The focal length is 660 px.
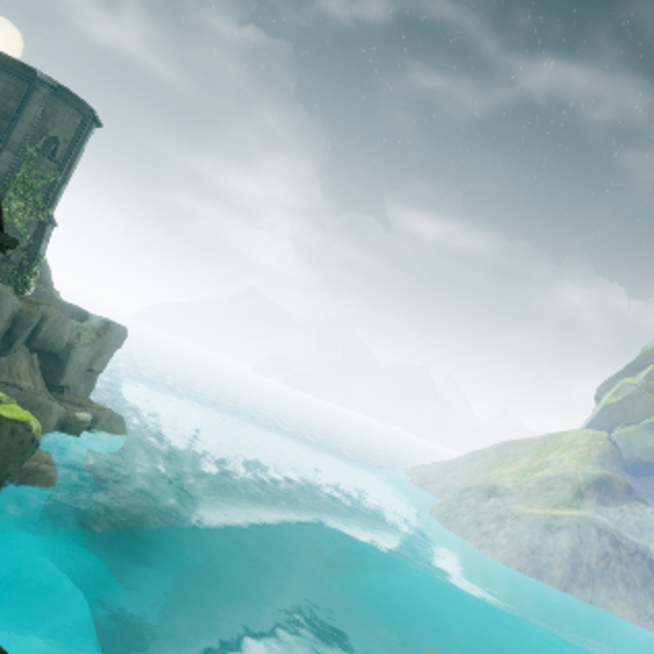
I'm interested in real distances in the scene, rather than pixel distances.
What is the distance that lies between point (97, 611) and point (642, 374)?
6323 cm

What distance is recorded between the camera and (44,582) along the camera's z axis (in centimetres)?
1893

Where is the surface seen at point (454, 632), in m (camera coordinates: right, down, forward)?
(7.21, 16.71, 35.85)

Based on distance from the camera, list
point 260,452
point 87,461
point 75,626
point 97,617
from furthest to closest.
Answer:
point 260,452 → point 87,461 → point 97,617 → point 75,626

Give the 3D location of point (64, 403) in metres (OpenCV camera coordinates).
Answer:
(-12.53, 3.73, 34.34)

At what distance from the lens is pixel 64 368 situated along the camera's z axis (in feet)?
119

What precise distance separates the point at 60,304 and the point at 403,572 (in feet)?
82.9

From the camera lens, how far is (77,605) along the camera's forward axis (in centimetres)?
1909

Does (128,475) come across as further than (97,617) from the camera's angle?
Yes

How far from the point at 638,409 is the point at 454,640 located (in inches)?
1724

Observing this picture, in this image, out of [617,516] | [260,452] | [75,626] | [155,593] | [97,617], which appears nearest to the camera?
[75,626]

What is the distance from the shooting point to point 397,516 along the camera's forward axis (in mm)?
63486

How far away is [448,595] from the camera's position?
37832 mm

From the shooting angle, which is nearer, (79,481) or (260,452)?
(79,481)

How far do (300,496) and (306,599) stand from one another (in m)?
30.3

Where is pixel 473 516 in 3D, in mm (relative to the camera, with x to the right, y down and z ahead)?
(10823, 13704, 46920)

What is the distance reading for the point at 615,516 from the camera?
47.3 m

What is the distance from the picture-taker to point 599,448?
64.6m

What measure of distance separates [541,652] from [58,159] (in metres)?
34.8

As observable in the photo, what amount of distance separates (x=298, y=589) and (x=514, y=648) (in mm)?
13164

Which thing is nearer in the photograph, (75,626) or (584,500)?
(75,626)

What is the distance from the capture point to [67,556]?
25420mm

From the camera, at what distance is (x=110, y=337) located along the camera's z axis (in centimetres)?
3908
